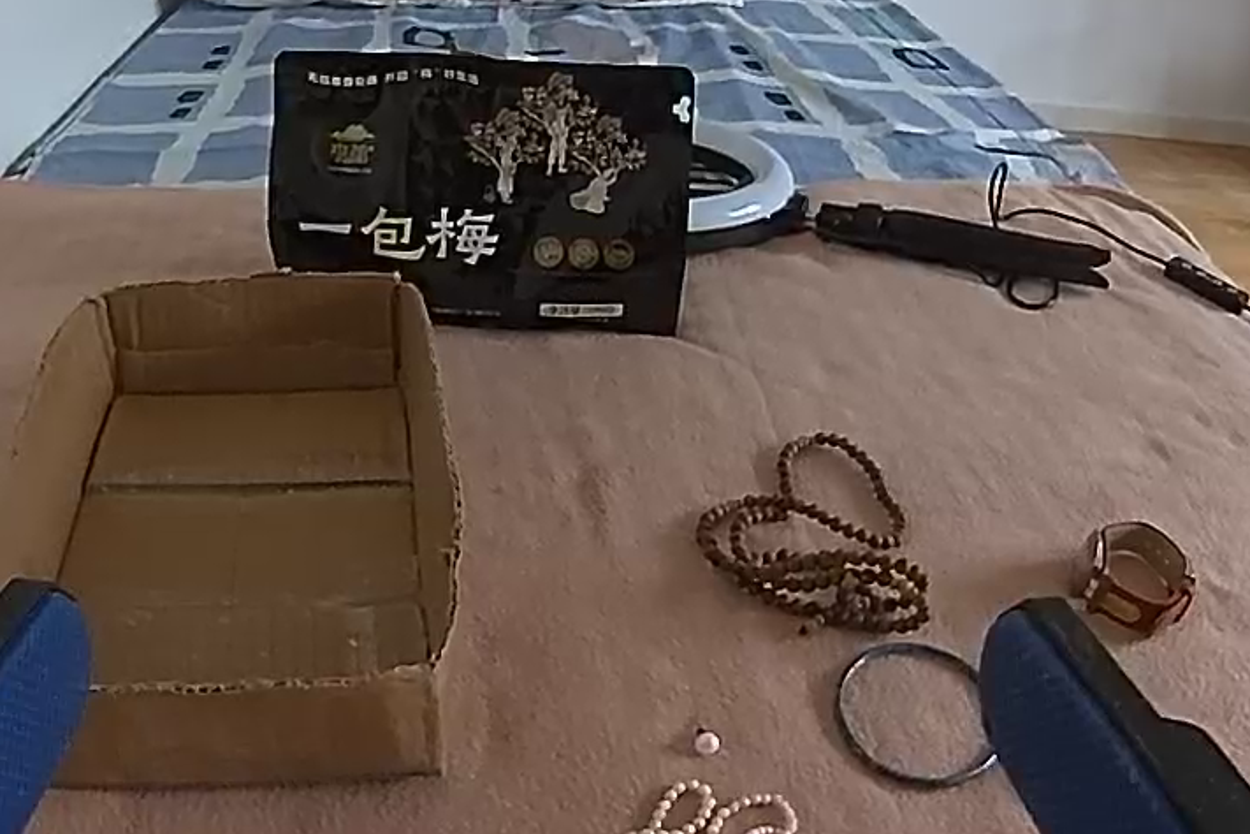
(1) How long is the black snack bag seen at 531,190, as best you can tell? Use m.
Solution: 0.233 meters.
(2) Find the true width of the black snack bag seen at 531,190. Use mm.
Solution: I'd estimate 148 millimeters.
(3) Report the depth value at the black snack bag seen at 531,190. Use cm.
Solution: Approximately 59.6 centimeters.
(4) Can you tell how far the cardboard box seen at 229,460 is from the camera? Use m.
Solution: Maybe 0.490 meters.
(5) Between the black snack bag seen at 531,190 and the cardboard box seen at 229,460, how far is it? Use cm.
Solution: That's roughly 22.2 centimeters.
